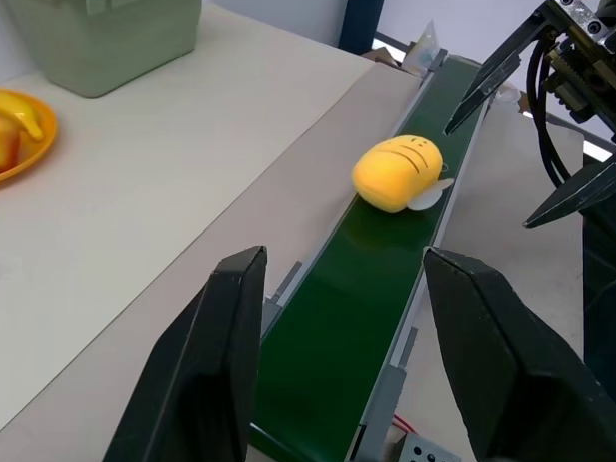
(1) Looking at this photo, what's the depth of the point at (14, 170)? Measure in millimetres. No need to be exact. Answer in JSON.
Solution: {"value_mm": 415}
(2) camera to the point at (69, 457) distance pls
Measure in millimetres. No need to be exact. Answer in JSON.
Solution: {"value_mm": 267}
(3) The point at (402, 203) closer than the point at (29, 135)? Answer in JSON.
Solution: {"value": true}
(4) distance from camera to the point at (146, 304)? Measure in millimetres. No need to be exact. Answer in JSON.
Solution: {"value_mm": 357}
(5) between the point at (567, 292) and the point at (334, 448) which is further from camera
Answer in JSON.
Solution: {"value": "point at (567, 292)"}
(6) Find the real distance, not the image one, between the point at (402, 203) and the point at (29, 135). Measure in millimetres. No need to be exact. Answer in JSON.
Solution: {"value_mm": 434}
